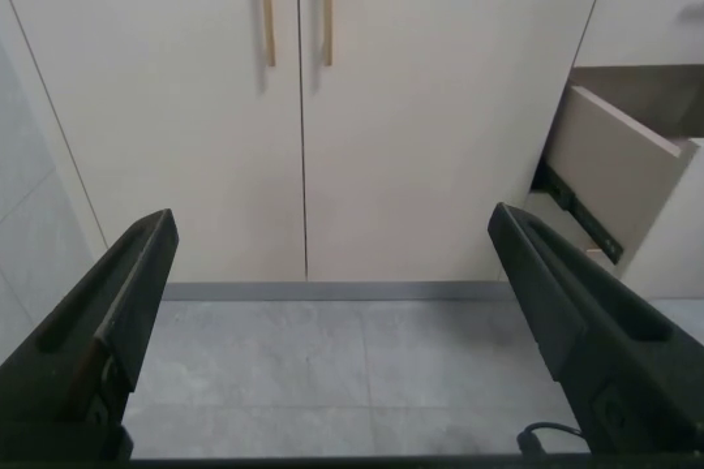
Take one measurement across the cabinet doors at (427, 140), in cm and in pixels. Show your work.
Actual size: about 40.1 cm
Endpoints: (304, 140), (544, 140)
Size in pixels = 544 - 304 = 240 px
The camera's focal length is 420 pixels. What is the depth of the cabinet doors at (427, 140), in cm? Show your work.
Distance = focal length * actual size / size in pixels = 420 * 40.1 / 240 = 70.2 cm
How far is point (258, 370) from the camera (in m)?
0.875
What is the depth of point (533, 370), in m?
0.854
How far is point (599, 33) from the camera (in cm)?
59.3
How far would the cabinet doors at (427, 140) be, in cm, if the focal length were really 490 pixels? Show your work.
Distance = focal length * actual size / size in pixels = 490 * 40.1 / 240 = 81.9 cm
